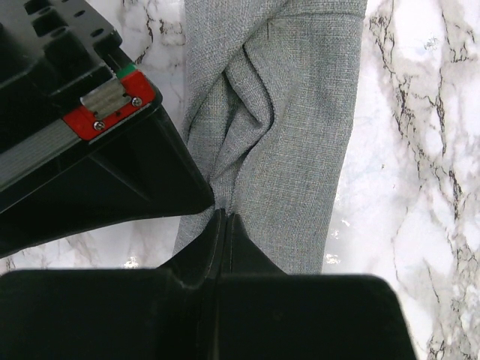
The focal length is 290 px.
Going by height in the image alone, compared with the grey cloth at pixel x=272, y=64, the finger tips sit lower.
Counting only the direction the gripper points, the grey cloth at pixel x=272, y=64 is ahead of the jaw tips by 57 millimeters.
